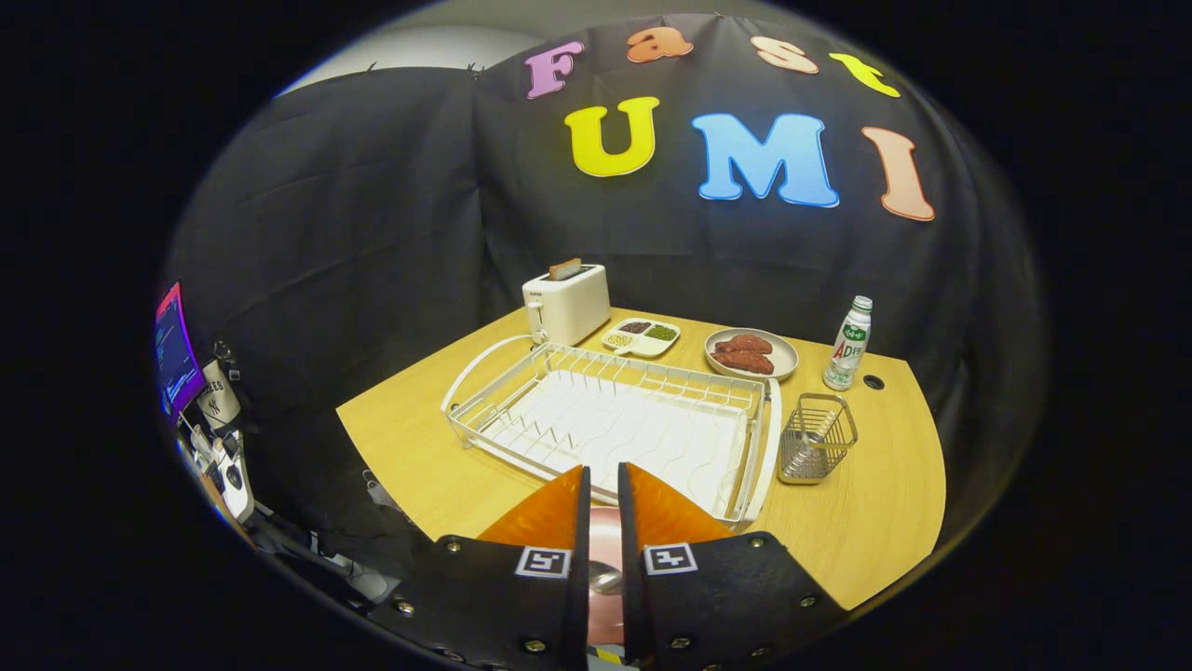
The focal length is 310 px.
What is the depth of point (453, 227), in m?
0.945
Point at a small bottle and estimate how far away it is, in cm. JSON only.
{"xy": [847, 342], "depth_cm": 40.6}
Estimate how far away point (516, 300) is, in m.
1.138
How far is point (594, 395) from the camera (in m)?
0.503
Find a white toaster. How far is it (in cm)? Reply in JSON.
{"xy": [565, 302], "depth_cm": 63.7}
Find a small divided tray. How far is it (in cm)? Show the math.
Pixel: (640, 337)
Endpoints: (605, 333), (675, 341)
Span in pixels = √((675 − 605)² + (341 − 333)²) = 70 px
Real span ≈ 16.8 cm
Depth = focal length × real span / span in pixels = 310 × 16.8 / 70 = 74.4 cm
